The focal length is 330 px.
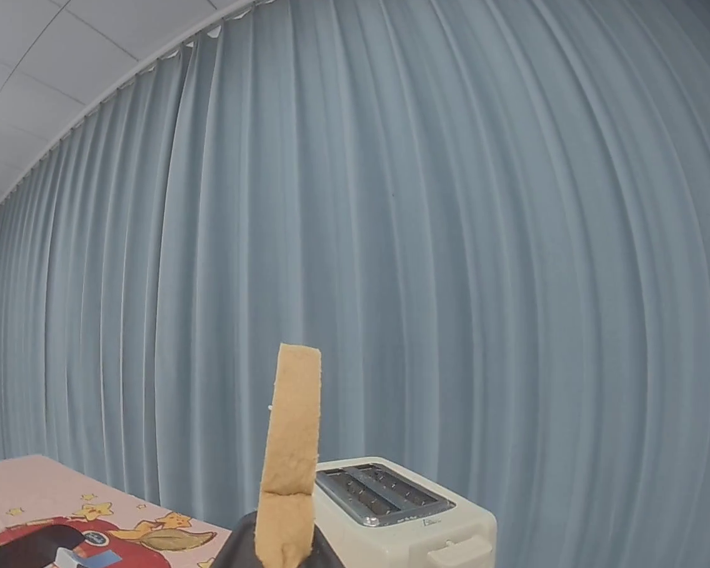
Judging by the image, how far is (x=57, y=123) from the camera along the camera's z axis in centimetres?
177.7

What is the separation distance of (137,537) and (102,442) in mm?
1265

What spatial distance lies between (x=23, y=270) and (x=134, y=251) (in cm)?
161.9

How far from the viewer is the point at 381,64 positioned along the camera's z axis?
1.110 m

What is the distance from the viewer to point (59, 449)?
1247 mm

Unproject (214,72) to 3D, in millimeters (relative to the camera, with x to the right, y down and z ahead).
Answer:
(-604, -1041, 1350)

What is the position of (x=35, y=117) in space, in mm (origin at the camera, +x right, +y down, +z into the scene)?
(-2236, -1425, 1610)

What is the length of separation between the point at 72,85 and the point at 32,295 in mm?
1520

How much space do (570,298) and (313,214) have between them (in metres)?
0.782

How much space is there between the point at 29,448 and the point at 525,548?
2.944 m

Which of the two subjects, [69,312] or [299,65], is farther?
[69,312]

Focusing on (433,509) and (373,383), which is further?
(373,383)

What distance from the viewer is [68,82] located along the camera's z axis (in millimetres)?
1494

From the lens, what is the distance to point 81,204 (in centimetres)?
154.2

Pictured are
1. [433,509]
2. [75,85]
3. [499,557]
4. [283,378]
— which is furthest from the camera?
[75,85]

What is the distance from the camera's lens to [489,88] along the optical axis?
38.63 inches

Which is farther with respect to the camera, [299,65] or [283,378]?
[299,65]

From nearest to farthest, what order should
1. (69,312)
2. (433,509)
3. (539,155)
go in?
(433,509), (539,155), (69,312)

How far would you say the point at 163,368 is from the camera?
3.476ft

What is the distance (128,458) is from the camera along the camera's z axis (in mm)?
1052

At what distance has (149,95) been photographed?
151.7 centimetres

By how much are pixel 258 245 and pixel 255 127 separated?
1.634 feet

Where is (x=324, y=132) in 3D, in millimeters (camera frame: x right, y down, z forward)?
(-91, -546, 1143)
